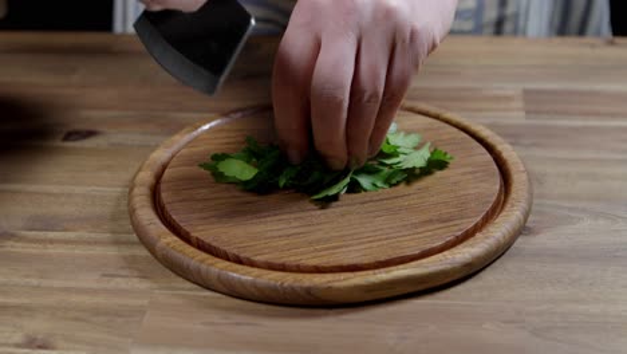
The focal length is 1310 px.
For real, which is bigger: the fresh parsley or the round wooden cutting board?
The round wooden cutting board.

Distance, the round wooden cutting board seen at (338, 231) to the fresh parsley seen at (323, 179)? In cm, please.
Around 5.7 centimeters.

How far is the fresh parsley from where the picture was taken? In cm, please.
Around 87.1 centimeters.

What distance separates the round wooden cutting board from the camera? In cm, please.
Around 82.6 centimeters.

